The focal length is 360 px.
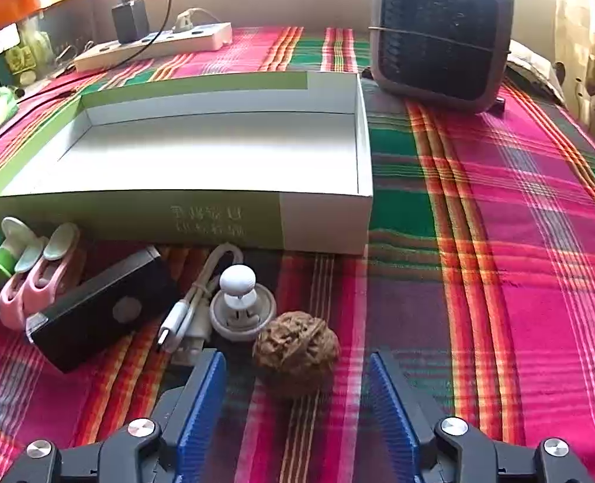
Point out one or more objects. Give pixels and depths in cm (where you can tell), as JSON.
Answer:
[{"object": "power strip", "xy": [156, 45], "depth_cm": 42.7}, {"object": "black case", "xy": [103, 308], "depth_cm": 12.5}, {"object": "small heater", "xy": [439, 34], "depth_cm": 23.3}, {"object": "open green-and-white box", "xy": [203, 221], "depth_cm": 16.0}, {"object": "white USB cable", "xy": [188, 314]}]

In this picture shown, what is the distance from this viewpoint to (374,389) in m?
0.103

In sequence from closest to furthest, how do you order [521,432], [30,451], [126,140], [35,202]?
1. [30,451]
2. [521,432]
3. [35,202]
4. [126,140]

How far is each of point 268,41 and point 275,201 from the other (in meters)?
0.401

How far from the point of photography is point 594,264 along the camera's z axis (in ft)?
0.518

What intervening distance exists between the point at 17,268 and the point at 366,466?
0.178 m

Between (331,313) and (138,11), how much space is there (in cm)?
53.4

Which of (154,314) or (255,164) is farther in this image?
(255,164)

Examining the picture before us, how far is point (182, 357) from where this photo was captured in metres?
0.127

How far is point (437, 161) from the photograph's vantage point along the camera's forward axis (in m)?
0.221

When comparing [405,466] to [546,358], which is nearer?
[405,466]

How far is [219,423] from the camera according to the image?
0.375 ft

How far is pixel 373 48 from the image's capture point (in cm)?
27.6

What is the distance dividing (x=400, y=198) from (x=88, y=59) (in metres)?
0.531

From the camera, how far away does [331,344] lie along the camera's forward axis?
0.379ft

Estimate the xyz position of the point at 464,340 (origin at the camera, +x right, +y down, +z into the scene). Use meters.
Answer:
(0.069, 0.040, 0.133)

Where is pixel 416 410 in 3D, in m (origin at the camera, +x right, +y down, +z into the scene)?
(0.030, 0.041, 0.079)

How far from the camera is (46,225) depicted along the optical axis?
0.563ft
